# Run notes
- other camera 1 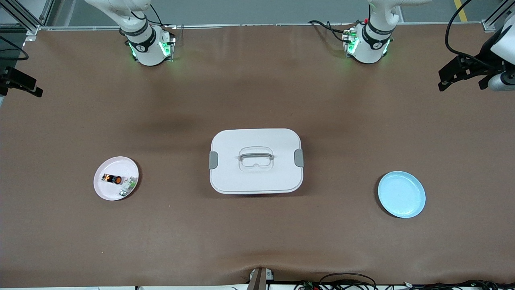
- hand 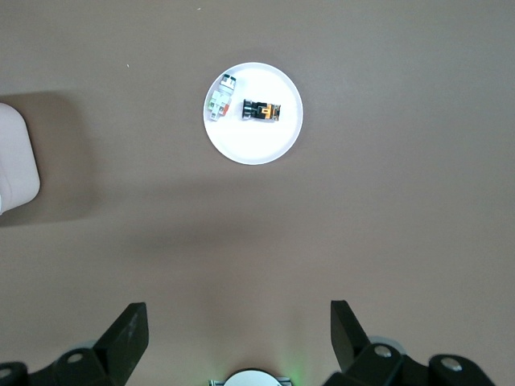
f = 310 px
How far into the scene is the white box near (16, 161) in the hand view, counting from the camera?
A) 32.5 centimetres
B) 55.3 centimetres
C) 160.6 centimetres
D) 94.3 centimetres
B
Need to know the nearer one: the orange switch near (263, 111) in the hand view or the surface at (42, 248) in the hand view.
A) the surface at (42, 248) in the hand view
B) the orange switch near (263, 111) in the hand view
B
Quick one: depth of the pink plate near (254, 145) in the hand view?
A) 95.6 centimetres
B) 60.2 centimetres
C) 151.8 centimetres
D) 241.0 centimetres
B
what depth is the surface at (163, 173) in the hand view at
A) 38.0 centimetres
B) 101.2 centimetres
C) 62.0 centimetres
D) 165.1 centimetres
C
